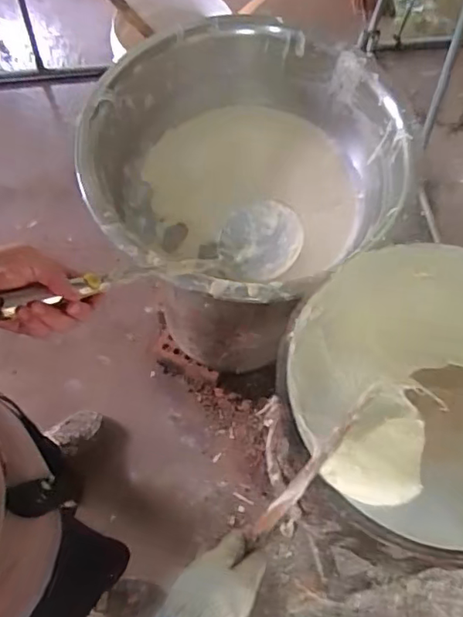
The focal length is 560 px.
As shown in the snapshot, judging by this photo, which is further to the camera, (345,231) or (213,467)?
(213,467)

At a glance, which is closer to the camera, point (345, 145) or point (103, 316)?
point (345, 145)

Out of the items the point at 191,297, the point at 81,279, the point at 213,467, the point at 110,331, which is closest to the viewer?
the point at 81,279

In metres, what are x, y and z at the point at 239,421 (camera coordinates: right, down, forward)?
(0.021, 0.303, 1.481)

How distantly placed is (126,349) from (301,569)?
0.74 m

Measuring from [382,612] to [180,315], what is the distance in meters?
0.85

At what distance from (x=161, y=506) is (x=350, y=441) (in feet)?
2.93

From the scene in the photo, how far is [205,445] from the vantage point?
4.813 feet

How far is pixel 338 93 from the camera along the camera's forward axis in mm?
1073

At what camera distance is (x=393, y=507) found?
0.63 m

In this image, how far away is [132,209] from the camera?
1057 mm

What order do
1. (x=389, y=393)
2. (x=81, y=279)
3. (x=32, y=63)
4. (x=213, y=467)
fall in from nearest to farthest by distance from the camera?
(x=81, y=279) → (x=389, y=393) → (x=213, y=467) → (x=32, y=63)

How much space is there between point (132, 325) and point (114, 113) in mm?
722

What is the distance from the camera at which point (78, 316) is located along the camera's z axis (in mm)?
500

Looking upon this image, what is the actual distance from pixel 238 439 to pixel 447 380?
85.2 cm

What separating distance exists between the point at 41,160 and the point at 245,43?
1148 mm

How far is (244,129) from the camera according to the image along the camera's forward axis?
1148 mm

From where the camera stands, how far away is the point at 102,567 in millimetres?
1055

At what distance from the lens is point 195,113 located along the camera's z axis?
114.8 centimetres

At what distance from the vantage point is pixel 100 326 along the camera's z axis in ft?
5.22

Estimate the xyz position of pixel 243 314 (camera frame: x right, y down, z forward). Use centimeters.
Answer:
(2.4, 1.3, 112.8)

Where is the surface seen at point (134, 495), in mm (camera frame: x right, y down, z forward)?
(-249, 481, 1410)

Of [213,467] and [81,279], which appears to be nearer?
[81,279]
